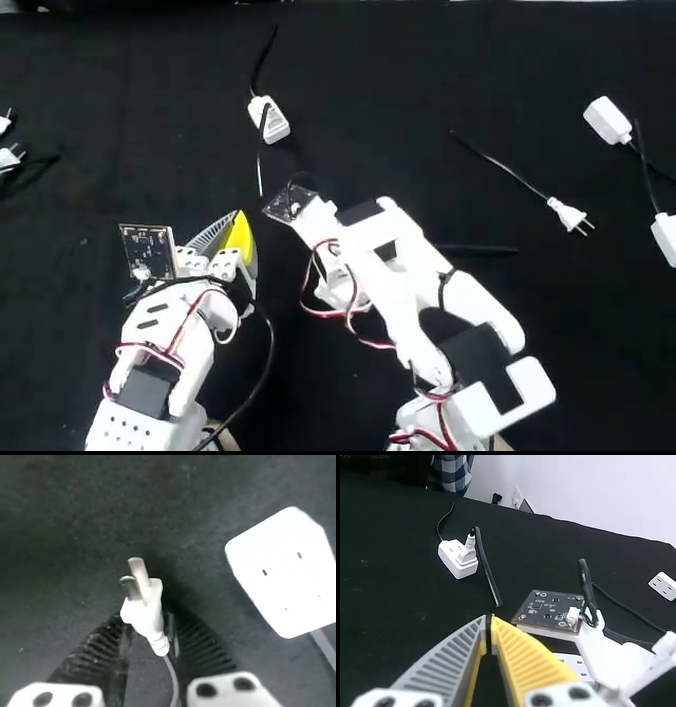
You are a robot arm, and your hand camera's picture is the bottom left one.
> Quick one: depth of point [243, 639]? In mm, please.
Close to 125 mm.
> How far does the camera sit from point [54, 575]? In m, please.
Approximately 0.113 m.
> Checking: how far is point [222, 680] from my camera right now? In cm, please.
Its depth is about 8.0 cm.
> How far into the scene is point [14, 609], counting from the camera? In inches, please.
5.0 in from the camera.
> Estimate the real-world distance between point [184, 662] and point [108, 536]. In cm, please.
It's about 5.9 cm.
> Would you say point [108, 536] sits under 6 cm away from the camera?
no
